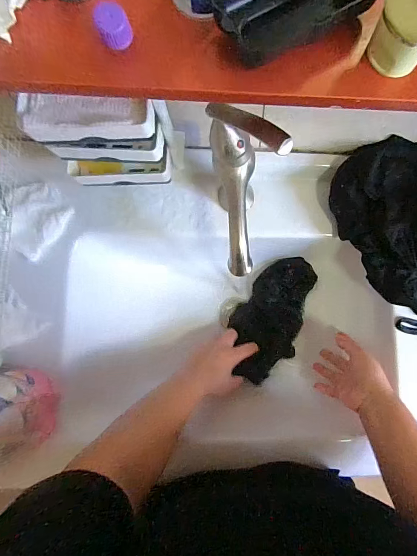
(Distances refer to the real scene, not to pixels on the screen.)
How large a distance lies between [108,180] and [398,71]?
35.2 cm

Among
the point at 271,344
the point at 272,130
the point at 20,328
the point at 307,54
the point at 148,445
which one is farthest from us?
the point at 271,344

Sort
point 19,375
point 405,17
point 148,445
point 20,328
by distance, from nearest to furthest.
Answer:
point 405,17 < point 148,445 < point 19,375 < point 20,328

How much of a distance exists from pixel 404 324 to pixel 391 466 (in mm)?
201

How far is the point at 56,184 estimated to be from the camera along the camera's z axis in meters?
0.541

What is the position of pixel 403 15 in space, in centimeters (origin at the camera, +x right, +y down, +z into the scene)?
(11.8, -15.8, 19.2)

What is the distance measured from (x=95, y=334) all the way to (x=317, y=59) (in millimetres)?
465

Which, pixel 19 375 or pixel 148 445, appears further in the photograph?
pixel 19 375

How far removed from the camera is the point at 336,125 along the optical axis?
1.530 ft

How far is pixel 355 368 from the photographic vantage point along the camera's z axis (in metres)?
0.433

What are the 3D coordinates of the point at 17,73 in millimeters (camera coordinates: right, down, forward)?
(-118, -130, 244)

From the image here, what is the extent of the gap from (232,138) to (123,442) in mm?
338

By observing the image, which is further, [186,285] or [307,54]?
[186,285]

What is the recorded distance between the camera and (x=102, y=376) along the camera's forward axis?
0.544 m

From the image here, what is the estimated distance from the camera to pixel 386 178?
429mm

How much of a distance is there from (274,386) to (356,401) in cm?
16.1

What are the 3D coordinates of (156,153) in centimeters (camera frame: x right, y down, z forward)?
(-5.3, -13.9, 40.0)

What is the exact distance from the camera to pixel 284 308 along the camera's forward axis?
58.1 cm

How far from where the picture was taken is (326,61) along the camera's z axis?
0.797 ft

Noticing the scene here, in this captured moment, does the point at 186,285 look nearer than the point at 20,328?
No

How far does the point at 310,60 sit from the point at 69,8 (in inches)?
6.59

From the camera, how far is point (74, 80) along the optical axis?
244mm

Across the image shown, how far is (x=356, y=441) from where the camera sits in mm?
413
